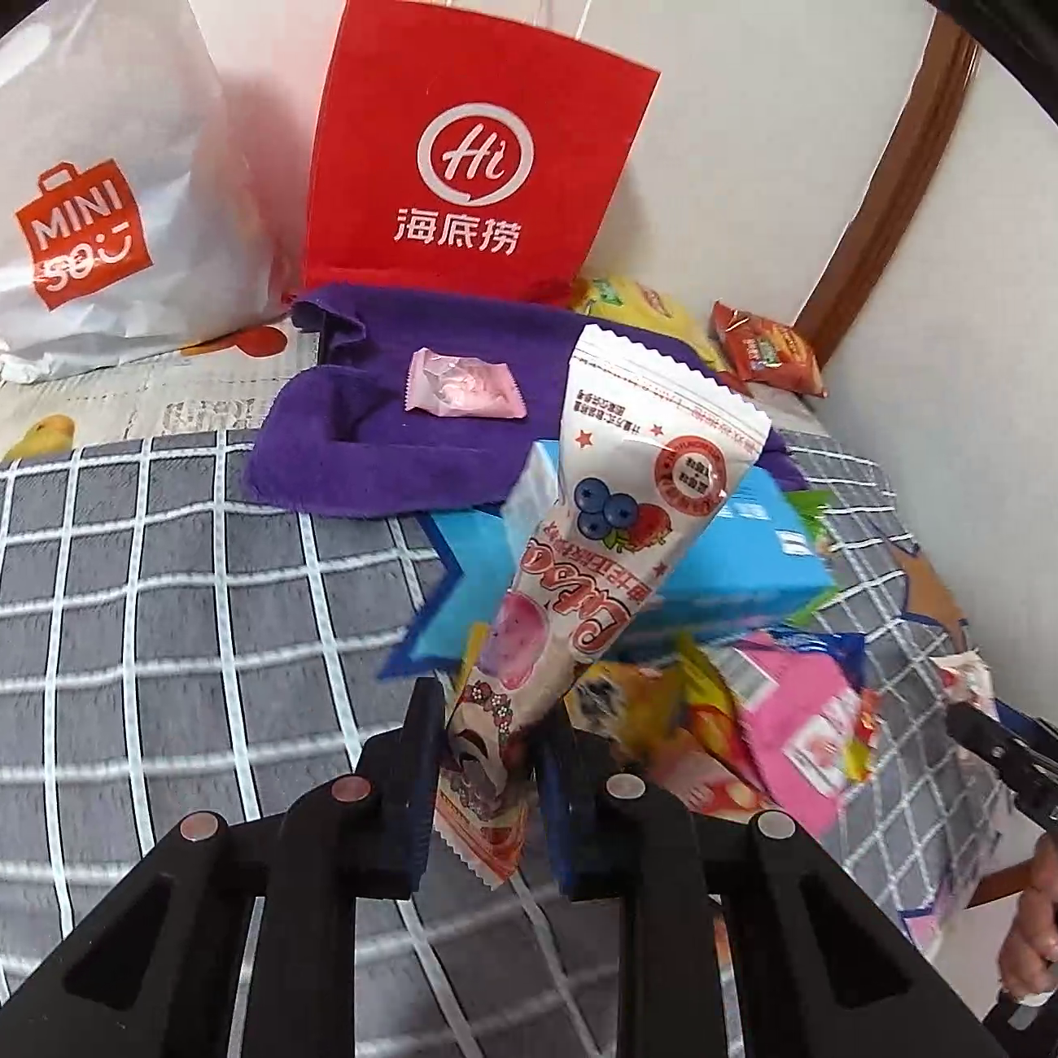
[request] What would a ruler say the small pink pouch at column 445, row 387 is, lengthwise (cm)? Digits only.
[reply] 7.2
[request] Tell which is farther away: the purple towel at column 337, row 446 or the small pink pouch at column 445, row 387.
[reply] small pink pouch
[request] Please estimate how far the red paper bag at column 473, row 145 lies from the purple towel at column 337, row 446. (in cm) Digits only.
[reply] 25.0
